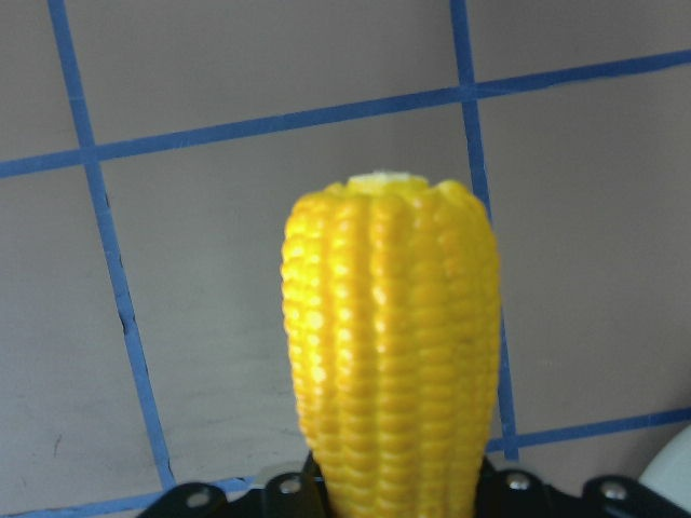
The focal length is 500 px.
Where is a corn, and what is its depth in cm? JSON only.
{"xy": [390, 269], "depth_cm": 9.9}
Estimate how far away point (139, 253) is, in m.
0.32
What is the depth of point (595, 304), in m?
0.33
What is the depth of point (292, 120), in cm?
31.2
